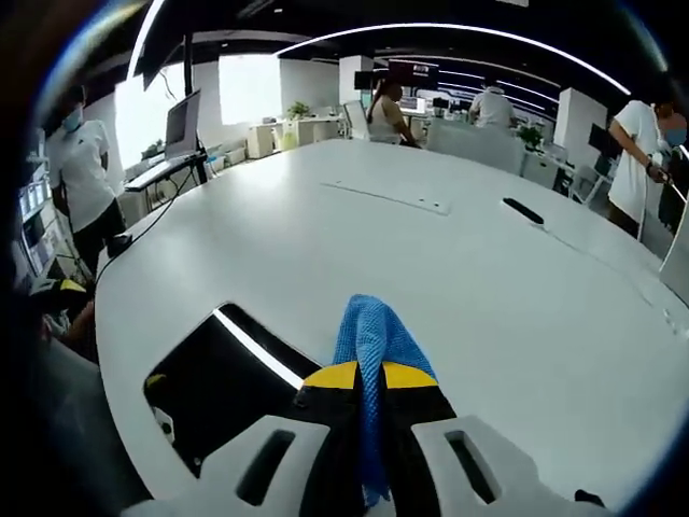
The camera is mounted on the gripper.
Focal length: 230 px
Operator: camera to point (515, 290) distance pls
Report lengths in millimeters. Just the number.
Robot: 234
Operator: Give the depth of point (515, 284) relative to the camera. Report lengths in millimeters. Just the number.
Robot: 241
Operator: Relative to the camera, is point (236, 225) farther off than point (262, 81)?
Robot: No.
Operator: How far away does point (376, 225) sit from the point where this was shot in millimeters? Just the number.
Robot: 351
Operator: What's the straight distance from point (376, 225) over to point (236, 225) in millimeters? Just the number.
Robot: 250
